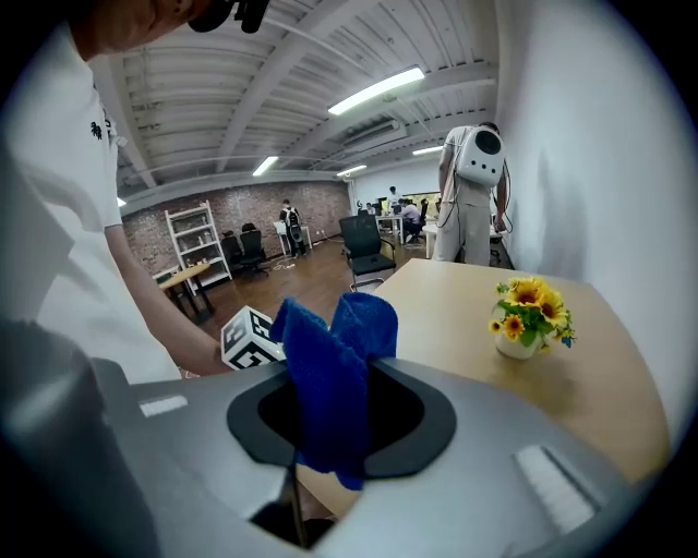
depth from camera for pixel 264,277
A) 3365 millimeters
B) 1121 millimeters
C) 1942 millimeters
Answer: A) 3365 millimeters
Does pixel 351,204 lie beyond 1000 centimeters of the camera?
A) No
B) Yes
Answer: A) No
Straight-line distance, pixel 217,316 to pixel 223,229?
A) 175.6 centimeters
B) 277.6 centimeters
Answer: B) 277.6 centimeters
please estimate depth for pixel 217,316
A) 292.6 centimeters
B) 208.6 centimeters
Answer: B) 208.6 centimeters
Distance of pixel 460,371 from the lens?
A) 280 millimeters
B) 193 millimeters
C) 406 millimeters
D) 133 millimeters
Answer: A) 280 millimeters
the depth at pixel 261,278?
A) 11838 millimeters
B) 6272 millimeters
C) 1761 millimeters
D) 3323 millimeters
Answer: D) 3323 millimeters
